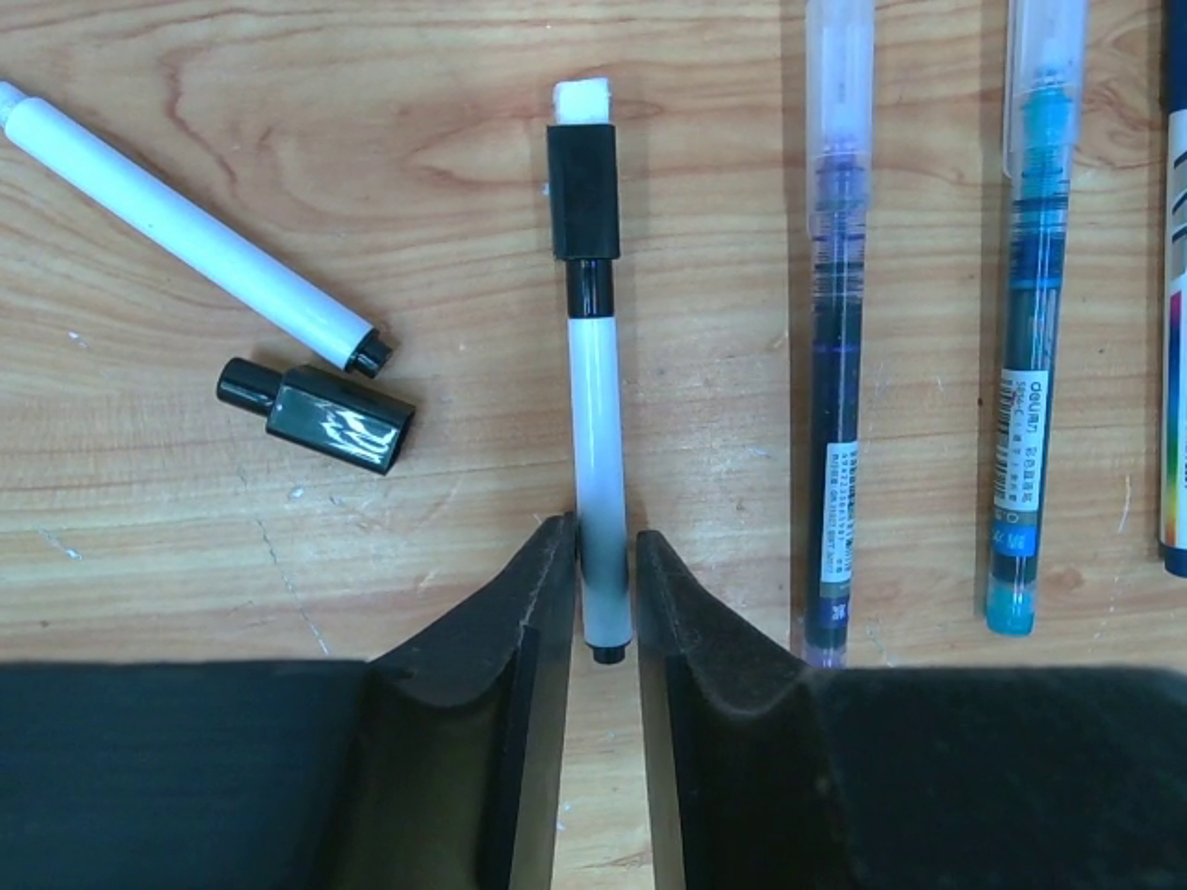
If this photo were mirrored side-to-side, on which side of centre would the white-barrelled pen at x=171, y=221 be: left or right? right
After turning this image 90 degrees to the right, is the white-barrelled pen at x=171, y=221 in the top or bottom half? top
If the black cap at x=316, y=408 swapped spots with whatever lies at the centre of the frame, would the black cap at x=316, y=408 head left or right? right
